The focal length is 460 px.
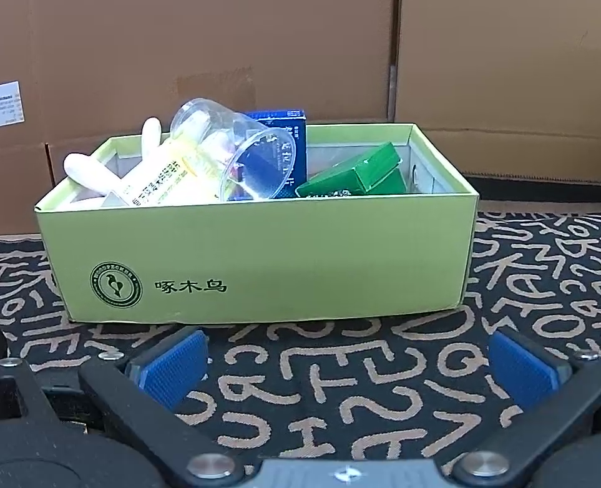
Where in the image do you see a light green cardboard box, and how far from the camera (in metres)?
(291,264), 0.276 metres

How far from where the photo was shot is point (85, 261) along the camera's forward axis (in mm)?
276

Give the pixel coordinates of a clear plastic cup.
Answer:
(229, 148)

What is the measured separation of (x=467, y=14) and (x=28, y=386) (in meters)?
0.449

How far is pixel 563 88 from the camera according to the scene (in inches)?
16.88

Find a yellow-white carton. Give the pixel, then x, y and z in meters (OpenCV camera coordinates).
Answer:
[166, 176], at (-0.098, -0.048, 0.331)

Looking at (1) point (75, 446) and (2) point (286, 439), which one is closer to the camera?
(1) point (75, 446)

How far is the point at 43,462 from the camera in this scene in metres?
0.054

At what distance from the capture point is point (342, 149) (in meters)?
0.398

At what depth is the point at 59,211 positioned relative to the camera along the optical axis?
0.852 ft

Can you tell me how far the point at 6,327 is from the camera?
29.7 centimetres

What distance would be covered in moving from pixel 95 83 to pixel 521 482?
1.437ft

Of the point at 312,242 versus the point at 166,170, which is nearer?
the point at 312,242

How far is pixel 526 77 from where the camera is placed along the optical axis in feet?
1.384

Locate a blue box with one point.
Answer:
[285,139]

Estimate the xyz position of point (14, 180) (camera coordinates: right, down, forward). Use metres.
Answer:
(-0.299, -0.061, 0.416)

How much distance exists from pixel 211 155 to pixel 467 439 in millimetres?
273

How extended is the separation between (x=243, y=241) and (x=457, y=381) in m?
0.148

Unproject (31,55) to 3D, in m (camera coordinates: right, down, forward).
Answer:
(-0.258, -0.171, 0.362)

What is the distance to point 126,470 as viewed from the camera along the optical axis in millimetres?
55

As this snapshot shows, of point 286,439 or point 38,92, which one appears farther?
point 38,92
